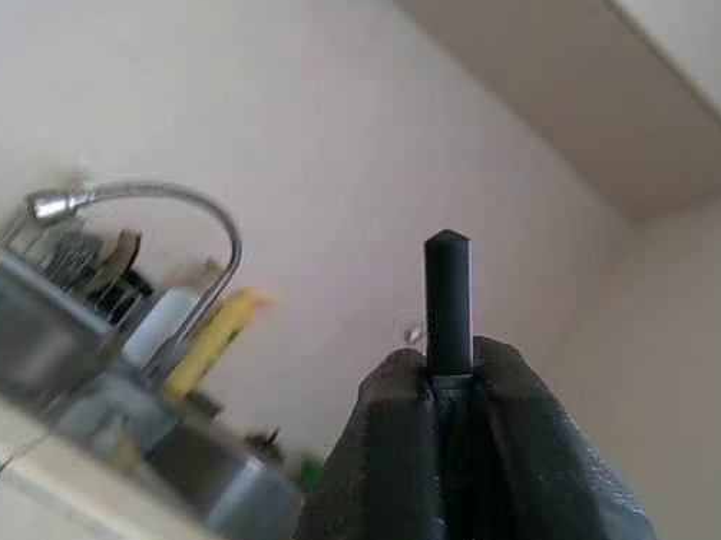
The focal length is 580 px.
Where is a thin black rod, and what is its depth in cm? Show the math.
Position in the image: (449, 311)
Edge pixels: (446, 229), (449, 375)
Apparent size = √((449 - 446)² + (375 - 229)²) = 146 px
Real size ≈ 2.1 cm
Depth = focal length · real size / apparent size = 580 · 2.1 / 146 = 8.3 cm
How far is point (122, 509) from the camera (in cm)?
37.2
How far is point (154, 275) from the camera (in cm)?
90.7
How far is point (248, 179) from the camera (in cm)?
93.7
